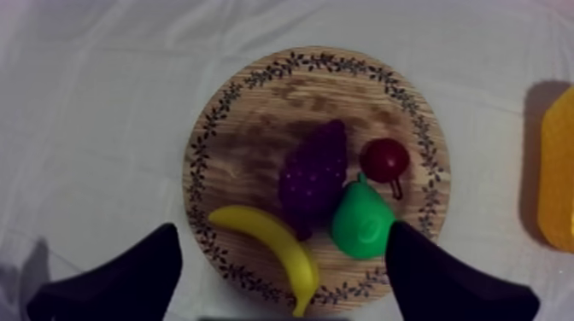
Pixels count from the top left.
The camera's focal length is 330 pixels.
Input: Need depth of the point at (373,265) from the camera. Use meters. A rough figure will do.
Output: 0.34 meters
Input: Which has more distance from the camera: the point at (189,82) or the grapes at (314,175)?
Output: The point at (189,82)
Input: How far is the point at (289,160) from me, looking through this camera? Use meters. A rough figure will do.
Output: 0.33 meters
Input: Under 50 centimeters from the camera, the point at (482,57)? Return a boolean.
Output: True
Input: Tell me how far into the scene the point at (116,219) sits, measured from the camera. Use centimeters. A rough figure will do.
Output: 39 centimeters
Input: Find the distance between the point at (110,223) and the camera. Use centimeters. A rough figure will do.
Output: 39 centimeters
